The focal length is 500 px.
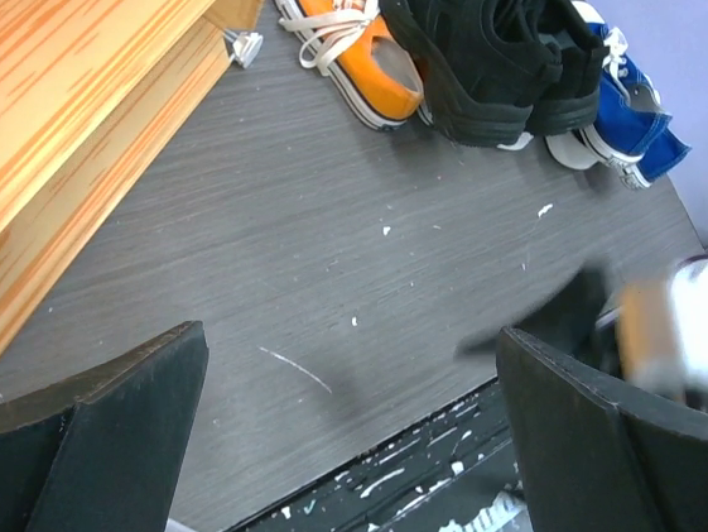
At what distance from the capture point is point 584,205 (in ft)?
2.179

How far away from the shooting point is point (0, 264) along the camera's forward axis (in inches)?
14.59

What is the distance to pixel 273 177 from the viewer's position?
0.494 meters

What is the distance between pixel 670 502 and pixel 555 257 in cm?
59.0

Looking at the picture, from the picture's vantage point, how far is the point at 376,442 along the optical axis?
0.465m

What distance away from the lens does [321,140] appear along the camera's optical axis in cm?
52.6

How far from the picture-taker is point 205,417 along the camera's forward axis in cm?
41.2

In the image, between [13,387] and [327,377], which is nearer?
[13,387]

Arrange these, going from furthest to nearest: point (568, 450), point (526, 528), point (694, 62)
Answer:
1. point (694, 62)
2. point (526, 528)
3. point (568, 450)

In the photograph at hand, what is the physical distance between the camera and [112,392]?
91mm

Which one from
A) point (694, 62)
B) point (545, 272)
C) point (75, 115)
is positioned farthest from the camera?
point (694, 62)

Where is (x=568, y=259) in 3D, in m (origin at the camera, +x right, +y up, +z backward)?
(0.272, 0.008, -0.625)

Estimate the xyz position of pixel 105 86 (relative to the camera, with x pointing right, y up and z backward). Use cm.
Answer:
(-14.7, 10.6, -29.3)

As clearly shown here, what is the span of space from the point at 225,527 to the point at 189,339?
33.2 centimetres

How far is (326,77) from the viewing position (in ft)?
1.801

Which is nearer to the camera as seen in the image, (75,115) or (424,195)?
(75,115)

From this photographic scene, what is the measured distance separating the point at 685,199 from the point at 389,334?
0.629 meters

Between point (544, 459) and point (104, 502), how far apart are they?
9.1 cm

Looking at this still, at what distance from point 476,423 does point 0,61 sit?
1.599 ft

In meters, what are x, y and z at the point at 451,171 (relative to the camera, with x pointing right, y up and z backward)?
(0.115, 0.111, -0.585)

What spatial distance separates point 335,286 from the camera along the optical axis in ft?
1.606

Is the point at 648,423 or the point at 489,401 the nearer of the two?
the point at 648,423

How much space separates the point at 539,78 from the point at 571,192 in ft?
0.915
